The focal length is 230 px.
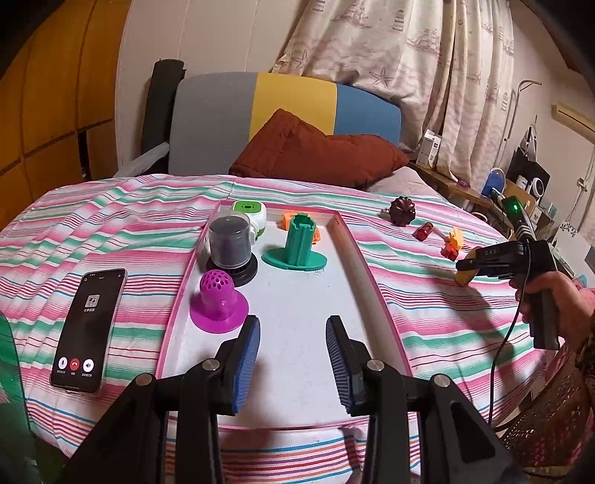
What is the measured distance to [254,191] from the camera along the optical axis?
1.447 ft

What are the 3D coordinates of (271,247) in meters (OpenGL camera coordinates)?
(-0.028, 0.016, -0.297)

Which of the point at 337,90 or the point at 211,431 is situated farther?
the point at 337,90

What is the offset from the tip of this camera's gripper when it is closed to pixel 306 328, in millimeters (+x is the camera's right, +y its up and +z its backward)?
(13, -29, -77)

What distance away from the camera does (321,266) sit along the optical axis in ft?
0.91

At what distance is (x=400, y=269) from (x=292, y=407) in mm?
252

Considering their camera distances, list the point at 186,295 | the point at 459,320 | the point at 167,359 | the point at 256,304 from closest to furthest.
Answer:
the point at 167,359 → the point at 186,295 → the point at 256,304 → the point at 459,320

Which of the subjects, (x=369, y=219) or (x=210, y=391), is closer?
(x=210, y=391)

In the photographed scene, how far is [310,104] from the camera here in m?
0.86

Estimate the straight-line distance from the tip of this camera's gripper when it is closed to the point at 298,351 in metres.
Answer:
0.07

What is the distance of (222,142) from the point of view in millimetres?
886

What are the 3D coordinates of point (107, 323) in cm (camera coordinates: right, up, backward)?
(-18.2, -6.2, -16.3)

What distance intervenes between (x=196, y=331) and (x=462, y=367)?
0.28 metres

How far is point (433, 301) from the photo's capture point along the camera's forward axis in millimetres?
261

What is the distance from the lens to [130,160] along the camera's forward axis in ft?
3.54

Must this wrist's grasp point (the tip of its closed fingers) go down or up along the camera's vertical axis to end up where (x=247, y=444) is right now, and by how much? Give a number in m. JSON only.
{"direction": "down", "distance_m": 0.095}

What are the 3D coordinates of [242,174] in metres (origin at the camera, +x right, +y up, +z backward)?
(-0.137, 0.233, -0.579)

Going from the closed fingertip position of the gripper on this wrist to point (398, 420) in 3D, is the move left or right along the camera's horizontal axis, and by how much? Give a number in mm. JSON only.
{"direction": "right", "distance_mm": 31}

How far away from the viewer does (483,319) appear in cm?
25.0

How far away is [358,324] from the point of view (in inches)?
8.62

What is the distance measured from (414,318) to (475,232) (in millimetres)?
556

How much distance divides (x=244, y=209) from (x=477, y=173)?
184.2cm

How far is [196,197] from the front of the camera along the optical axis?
1.249 feet

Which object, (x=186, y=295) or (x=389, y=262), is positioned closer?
(x=186, y=295)

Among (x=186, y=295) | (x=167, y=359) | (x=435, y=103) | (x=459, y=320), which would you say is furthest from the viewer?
(x=435, y=103)

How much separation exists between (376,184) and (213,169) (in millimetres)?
703

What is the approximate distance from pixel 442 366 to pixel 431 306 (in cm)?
9.0
